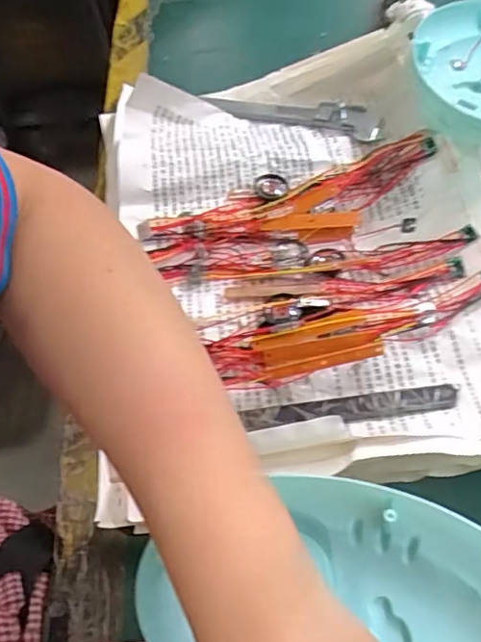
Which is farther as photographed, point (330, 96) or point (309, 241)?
point (330, 96)

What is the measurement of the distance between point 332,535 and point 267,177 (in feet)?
0.972

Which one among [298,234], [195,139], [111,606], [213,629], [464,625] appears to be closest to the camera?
[213,629]

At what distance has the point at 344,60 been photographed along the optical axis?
52.2 cm

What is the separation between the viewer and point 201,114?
0.542 m

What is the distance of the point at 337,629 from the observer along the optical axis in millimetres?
205

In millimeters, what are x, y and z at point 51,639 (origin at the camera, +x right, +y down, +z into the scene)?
(-106, 179, 330)

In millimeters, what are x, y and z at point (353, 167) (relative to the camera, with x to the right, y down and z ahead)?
(94, -127, 479)

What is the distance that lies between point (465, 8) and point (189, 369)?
1.500ft

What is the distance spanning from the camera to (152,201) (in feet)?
1.571

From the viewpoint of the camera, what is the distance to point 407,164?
469 millimetres

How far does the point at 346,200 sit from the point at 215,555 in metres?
0.332

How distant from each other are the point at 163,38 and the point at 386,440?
0.629 m

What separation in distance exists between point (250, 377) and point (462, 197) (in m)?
0.216

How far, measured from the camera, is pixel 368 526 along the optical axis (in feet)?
0.959

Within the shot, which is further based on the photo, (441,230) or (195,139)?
(195,139)

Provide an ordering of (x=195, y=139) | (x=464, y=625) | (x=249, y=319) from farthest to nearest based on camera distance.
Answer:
(x=195, y=139)
(x=249, y=319)
(x=464, y=625)

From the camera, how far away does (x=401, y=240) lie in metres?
0.435

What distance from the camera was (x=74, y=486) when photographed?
0.386 meters

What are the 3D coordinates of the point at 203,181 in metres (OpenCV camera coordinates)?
(-0.030, -0.115, 0.485)

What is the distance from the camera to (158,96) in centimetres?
51.1

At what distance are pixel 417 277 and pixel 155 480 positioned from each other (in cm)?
27.2

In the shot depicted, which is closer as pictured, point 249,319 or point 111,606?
point 111,606
